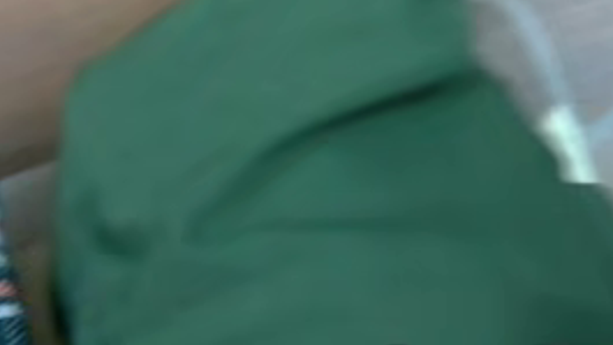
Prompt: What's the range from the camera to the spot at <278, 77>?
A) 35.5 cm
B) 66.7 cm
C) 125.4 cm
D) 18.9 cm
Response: D) 18.9 cm

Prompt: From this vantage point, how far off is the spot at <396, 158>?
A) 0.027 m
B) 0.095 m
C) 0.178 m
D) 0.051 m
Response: C) 0.178 m

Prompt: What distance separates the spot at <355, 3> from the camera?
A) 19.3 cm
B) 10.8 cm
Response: A) 19.3 cm

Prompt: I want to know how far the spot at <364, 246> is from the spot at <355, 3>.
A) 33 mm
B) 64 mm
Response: B) 64 mm

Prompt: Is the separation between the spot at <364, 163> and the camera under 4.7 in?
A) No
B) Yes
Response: A) No

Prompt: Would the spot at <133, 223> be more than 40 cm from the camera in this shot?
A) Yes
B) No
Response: B) No

